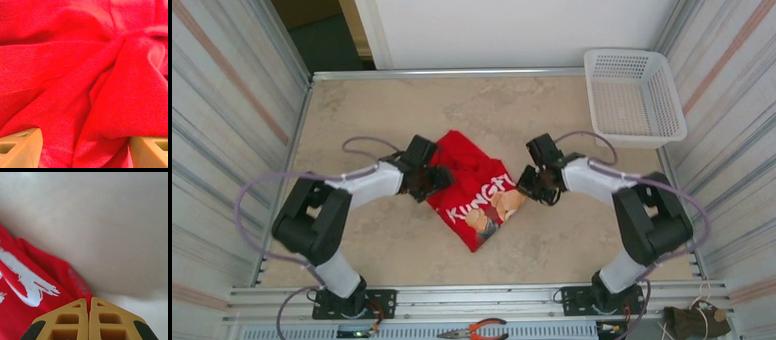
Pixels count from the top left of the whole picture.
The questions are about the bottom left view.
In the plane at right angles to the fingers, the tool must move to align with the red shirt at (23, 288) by 5.2 centimeters left and 0.1 centimeters up.
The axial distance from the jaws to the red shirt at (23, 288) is 1.5 centimeters.
